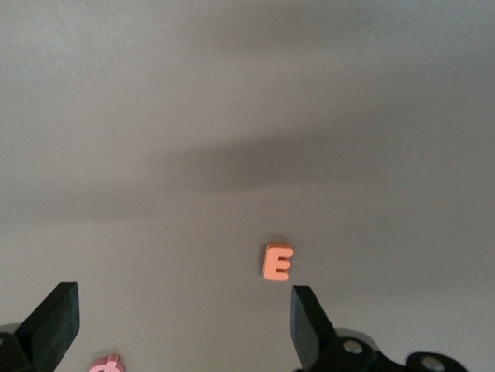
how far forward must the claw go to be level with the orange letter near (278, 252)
Estimated 130 millimeters.
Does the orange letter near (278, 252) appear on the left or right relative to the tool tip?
Should be right.
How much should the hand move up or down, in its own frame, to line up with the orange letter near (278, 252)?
Move 20 millimeters down.
